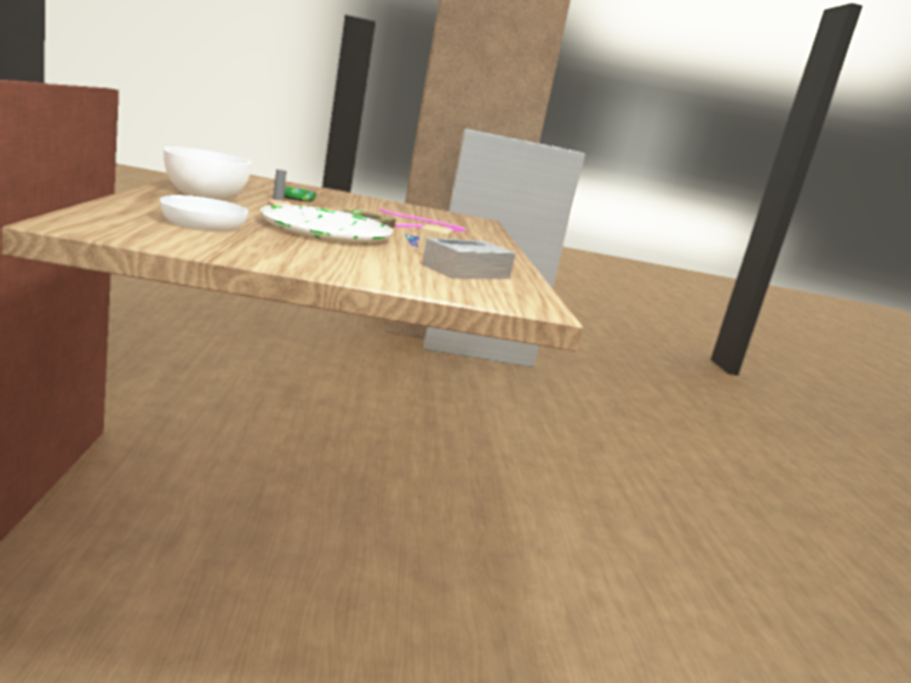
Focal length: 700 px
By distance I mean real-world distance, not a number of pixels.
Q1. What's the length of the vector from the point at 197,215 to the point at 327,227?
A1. 21 centimetres.

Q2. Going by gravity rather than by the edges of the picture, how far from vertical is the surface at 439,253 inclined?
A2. 1 deg.

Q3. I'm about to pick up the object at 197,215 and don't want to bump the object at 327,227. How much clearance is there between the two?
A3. 3 centimetres.

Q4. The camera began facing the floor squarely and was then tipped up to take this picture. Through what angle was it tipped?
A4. 73 deg.

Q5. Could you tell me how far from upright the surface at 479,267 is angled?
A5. 0 deg.

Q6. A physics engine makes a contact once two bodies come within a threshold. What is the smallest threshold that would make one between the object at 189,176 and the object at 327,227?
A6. 9 centimetres.

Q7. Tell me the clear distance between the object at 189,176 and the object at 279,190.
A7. 5 centimetres.

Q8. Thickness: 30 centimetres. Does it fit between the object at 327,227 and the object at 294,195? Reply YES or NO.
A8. NO.

